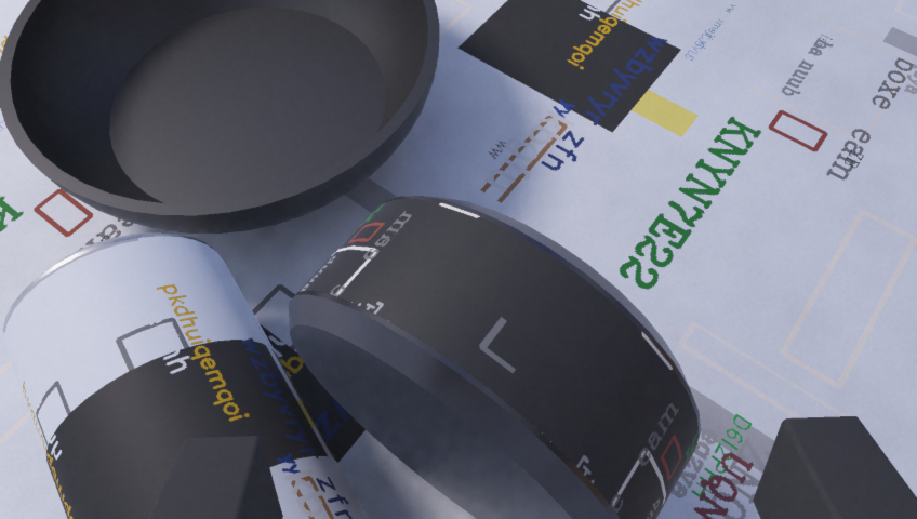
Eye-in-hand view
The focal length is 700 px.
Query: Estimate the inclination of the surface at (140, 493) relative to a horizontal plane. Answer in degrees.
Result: 14°
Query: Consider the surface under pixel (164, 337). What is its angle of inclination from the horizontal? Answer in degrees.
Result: 18°
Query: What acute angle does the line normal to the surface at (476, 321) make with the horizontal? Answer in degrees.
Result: 88°
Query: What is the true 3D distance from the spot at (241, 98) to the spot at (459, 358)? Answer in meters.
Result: 0.162 m
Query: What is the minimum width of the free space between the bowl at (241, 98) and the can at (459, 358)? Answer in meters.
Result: 0.025 m
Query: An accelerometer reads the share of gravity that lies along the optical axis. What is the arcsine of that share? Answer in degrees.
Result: 60°
